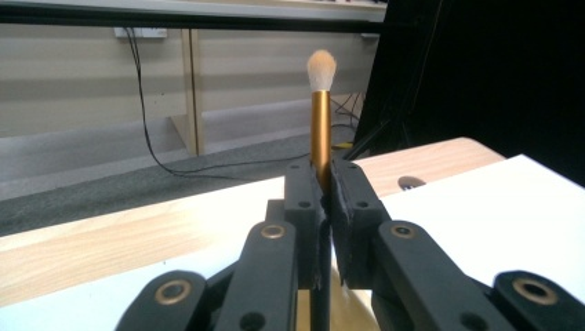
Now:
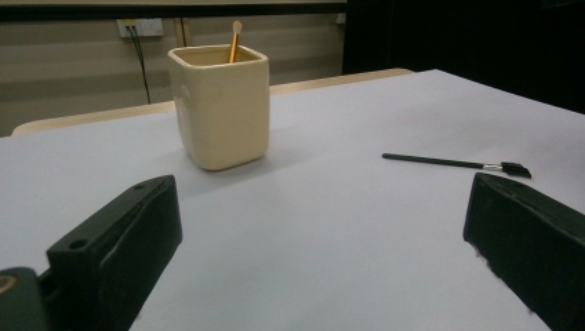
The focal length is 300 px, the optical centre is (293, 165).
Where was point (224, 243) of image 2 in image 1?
out of view
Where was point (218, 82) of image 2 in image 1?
out of view
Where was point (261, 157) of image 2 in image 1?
out of view
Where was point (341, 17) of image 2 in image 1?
[368, 31]
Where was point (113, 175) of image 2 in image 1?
out of view
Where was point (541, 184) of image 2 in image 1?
out of view
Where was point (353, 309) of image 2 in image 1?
out of view
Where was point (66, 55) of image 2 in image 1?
[46, 53]
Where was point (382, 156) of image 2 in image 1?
out of view
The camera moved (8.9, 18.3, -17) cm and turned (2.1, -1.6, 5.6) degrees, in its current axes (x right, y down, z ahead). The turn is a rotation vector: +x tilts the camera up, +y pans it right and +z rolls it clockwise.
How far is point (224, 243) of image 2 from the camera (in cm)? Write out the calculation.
Same point in image 1: out of view, so can't triangulate
Depth ≈ 23.5 cm
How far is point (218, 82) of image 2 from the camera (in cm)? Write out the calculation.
Same point in image 1: out of view, so can't triangulate
Depth ≈ 26.1 cm
